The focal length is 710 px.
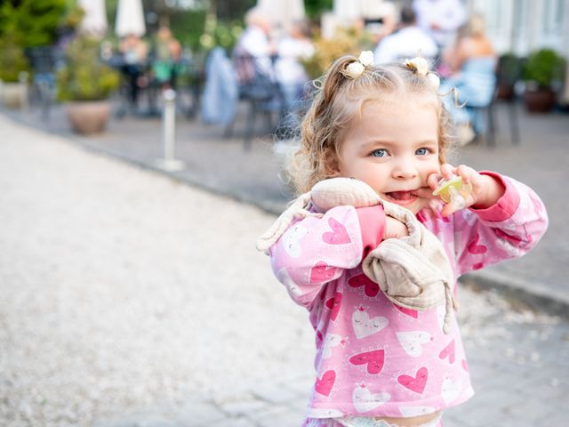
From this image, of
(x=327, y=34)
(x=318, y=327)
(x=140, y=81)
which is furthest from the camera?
(x=140, y=81)

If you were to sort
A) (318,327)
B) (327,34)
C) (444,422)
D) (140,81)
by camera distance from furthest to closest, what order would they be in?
(140,81) → (327,34) → (444,422) → (318,327)

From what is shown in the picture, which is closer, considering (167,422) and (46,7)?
(167,422)

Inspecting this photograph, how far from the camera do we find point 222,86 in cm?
1053

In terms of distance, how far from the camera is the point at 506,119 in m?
12.4

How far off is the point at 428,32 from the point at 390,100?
29.6 ft

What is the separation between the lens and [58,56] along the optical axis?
1566 cm

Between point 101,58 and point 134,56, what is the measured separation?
2.46 ft

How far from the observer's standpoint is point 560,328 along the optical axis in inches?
153

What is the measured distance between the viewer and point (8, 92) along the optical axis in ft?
53.8

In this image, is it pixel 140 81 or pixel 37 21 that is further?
pixel 37 21

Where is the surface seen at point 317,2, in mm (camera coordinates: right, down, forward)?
(1508, -9550, 32094)

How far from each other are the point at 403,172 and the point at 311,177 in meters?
0.28

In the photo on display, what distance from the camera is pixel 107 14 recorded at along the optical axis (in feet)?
123

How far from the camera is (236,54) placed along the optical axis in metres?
10.6

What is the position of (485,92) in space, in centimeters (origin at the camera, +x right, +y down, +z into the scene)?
(261, -156, 918)

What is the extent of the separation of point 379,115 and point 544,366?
2.40 m

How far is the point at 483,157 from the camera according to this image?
8.54 m

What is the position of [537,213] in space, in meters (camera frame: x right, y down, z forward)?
(0.58, 0.00, 1.62)

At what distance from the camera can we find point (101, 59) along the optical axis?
558 inches

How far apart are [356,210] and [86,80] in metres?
10.5

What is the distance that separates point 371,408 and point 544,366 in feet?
7.09

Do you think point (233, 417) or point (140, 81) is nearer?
point (233, 417)
